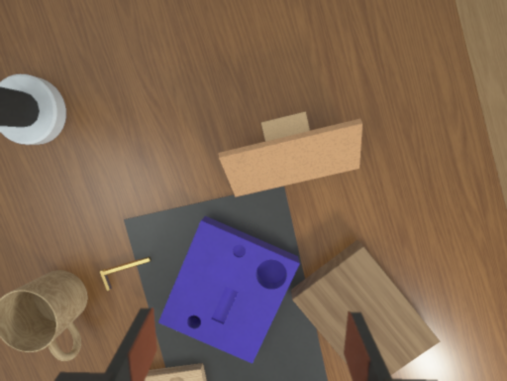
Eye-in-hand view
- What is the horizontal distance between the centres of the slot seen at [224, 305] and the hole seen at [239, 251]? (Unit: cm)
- about 7.8 centimeters
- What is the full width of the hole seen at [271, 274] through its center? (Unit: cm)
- about 4.1 centimeters
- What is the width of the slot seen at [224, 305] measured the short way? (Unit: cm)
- about 1.8 centimeters
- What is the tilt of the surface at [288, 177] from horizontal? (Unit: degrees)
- about 45 deg
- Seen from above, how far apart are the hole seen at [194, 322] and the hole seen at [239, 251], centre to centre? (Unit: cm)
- about 11.8 centimeters
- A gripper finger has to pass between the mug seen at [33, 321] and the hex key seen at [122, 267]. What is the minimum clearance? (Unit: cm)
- about 3.3 centimeters
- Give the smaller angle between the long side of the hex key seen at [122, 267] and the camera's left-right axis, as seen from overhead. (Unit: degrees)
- about 18 deg
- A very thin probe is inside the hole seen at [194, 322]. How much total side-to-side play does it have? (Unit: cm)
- about 2.0 centimeters
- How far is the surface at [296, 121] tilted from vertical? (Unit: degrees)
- about 90 deg
